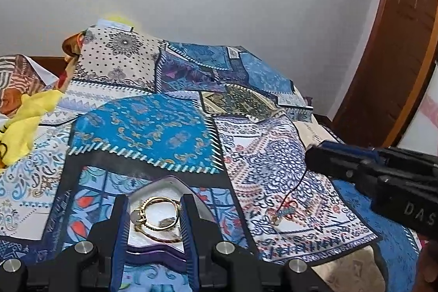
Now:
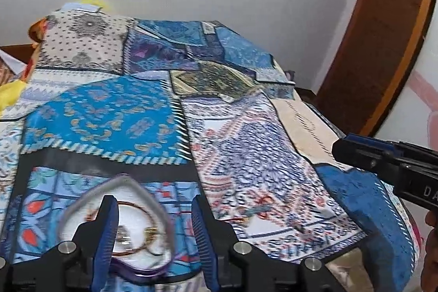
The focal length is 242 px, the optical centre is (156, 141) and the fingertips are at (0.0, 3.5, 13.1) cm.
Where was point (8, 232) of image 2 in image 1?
[55, 223]
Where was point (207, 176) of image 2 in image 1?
[239, 184]
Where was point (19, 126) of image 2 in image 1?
[67, 129]
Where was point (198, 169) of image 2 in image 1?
[230, 178]
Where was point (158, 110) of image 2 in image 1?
[194, 126]
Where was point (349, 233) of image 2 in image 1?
[362, 234]
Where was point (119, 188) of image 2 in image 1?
[164, 189]
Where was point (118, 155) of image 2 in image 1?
[160, 162]
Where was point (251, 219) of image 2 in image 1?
[279, 219]
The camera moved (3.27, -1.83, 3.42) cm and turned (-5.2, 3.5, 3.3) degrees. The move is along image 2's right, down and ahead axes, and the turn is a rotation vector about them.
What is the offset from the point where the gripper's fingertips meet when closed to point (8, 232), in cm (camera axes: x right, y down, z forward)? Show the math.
In image 1: (55, 223)
Lens distortion: too large to triangulate
Depth by eye ≈ 19.4 cm
Right of the camera ≈ -14.7 cm
Down from the camera ≈ 9.0 cm
From the fingertips = (right, down, depth) − fingertips = (-14.7, 9.0, 19.4) − (0.0, 3.5, 13.1) = (-14.7, 5.5, 6.3) cm
If I closed now, would that point be between the fingertips? no
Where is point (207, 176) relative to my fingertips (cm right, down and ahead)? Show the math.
In image 1: (239, 184)
Lens distortion: too large to triangulate
Depth by eye ≈ 28.8 cm
Right of the camera ≈ 6.3 cm
Down from the camera ≈ 4.2 cm
From the fingertips = (right, down, depth) − fingertips = (6.3, 4.2, 28.8) − (0.0, 3.5, 13.1) = (6.3, 0.7, 15.7) cm
If I closed now, would that point be between the fingertips? no
